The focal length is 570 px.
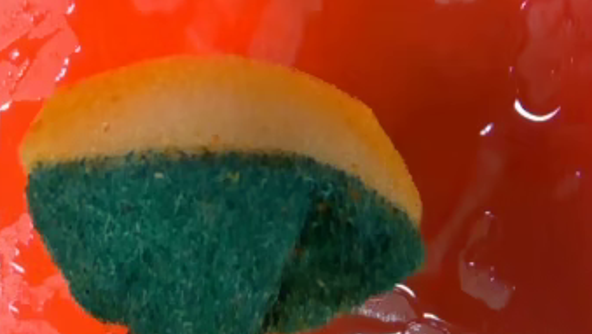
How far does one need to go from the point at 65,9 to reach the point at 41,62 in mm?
17

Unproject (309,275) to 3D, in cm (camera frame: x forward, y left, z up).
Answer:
(8.3, -0.2, -1.5)

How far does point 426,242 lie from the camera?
0.709ft

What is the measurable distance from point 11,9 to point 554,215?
20.2cm

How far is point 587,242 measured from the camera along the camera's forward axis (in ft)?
0.77

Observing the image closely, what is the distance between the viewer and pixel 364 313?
218 millimetres

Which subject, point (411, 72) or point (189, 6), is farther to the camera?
point (411, 72)

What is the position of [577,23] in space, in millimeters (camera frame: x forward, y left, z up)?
(206, -93, 49)

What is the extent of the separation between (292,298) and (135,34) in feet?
0.36

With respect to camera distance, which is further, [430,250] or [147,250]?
[430,250]

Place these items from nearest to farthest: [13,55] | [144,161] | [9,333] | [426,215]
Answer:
1. [144,161]
2. [13,55]
3. [9,333]
4. [426,215]

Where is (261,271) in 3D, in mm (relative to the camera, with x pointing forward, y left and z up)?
(74, 5, -13)

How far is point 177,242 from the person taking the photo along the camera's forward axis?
7.0 centimetres

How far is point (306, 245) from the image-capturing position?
80 mm

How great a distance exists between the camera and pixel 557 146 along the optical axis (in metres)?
0.22

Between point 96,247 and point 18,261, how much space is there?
0.406ft

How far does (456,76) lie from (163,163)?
0.15 metres

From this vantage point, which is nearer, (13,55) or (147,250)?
(147,250)

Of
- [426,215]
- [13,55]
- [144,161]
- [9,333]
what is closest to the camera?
[144,161]

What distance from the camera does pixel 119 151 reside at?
0.230 feet

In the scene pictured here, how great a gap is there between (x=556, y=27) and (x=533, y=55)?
1.2 cm

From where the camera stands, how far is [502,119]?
0.21 m

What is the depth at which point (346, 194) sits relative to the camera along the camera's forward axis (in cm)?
7.9
